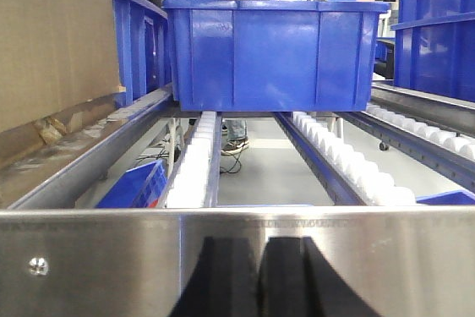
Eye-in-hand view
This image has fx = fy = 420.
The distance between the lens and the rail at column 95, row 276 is 0.202 m.
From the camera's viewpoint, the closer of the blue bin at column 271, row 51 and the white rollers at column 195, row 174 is the white rollers.
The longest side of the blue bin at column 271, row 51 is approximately 0.339 m.
